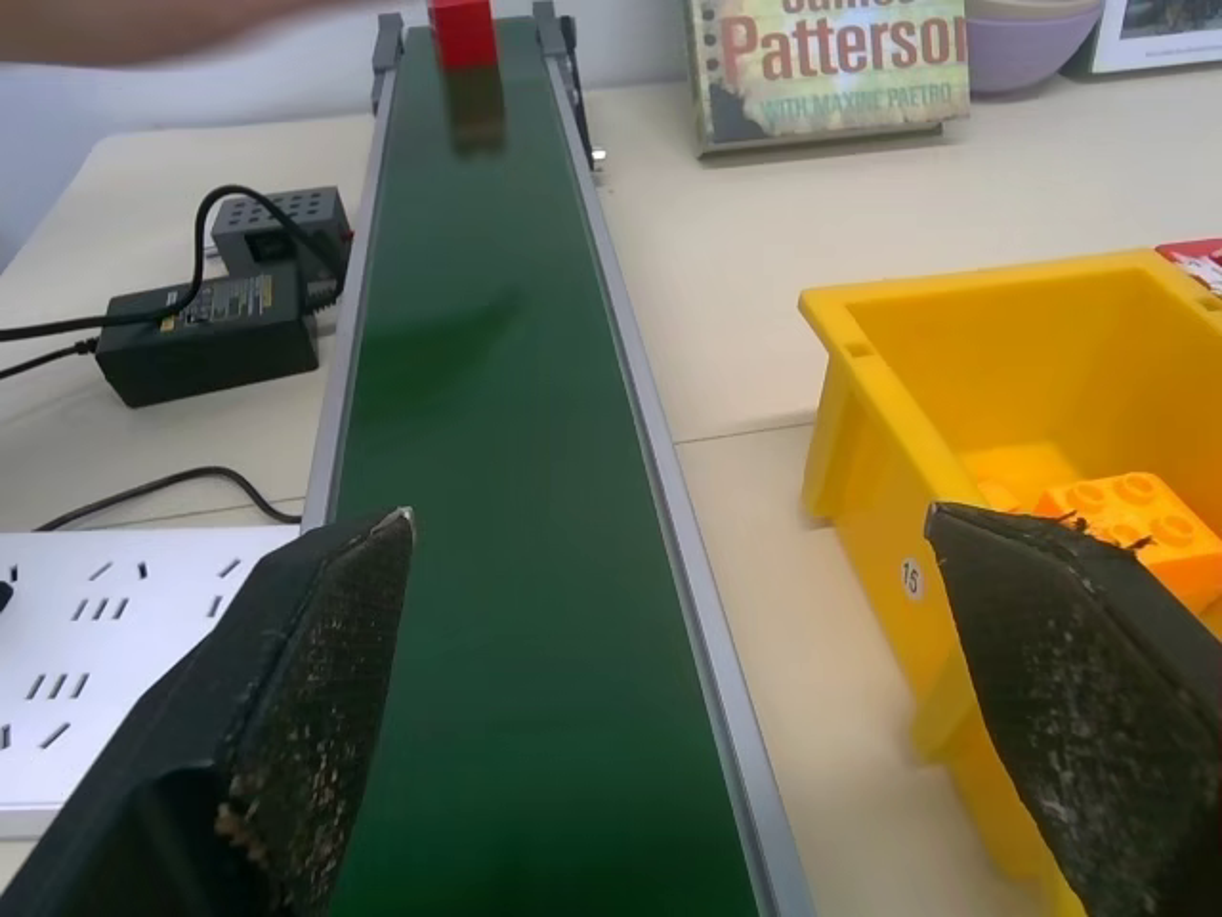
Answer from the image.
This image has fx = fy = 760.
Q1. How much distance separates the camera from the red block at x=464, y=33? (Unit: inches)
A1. 16.6 inches

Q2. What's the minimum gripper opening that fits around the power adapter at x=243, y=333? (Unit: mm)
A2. 43 millimetres

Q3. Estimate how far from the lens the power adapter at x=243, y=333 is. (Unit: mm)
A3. 334 millimetres

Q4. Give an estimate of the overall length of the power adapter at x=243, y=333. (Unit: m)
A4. 0.090 metres

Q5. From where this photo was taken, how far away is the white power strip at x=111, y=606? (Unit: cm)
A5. 22.8 centimetres

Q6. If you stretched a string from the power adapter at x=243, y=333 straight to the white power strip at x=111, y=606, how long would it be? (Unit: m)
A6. 0.147 metres

